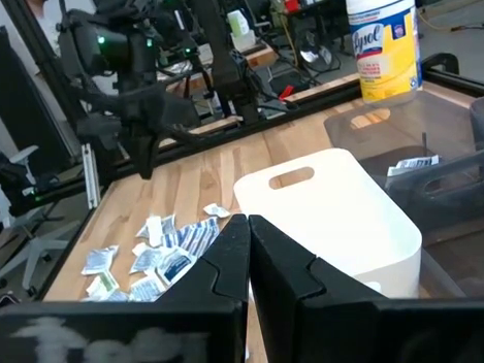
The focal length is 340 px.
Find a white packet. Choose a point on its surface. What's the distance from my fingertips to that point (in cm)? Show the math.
Where the fingertips would meet: pixel (254, 232), depth ≈ 10.9 cm
White packet: pixel (176, 263), depth ≈ 43.1 cm
Forward = object depth - fingertip depth = 43.1 - 10.9 = 32.2 cm
Right of the fingertips ≈ -6.8 cm
Down from the fingertips ≈ 9.5 cm
Total distance = √(forward² + right² + down²) = √(32.2² + (-6.8)² + 9.5²) = 34.3 cm
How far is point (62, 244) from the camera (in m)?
2.48
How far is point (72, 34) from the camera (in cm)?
39.3
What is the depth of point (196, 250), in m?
0.45
